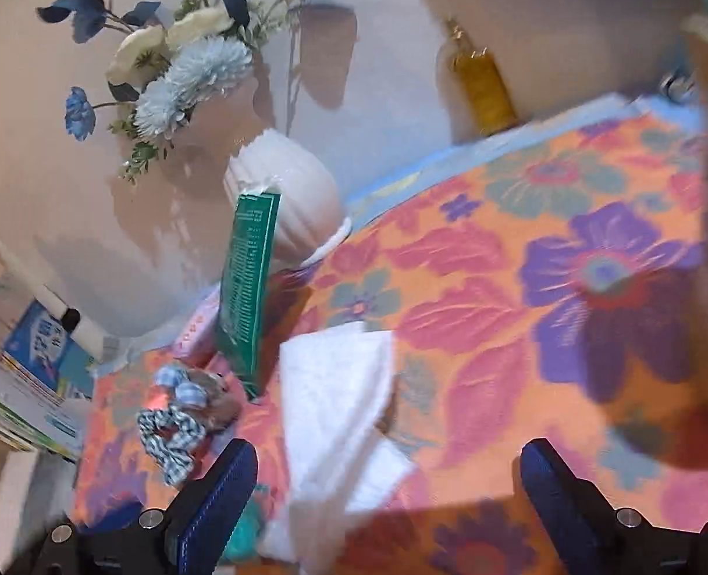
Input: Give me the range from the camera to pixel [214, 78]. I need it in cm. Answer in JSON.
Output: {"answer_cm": 21.1}
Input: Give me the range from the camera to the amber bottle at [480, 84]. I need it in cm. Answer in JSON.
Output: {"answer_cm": 30.0}
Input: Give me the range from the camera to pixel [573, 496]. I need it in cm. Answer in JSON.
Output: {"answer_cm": 6.5}
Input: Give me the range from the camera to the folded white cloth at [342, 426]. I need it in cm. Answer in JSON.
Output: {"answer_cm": 13.7}
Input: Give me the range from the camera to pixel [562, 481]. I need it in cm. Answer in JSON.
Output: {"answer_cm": 7.2}
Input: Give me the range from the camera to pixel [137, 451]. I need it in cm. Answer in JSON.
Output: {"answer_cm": 28.0}
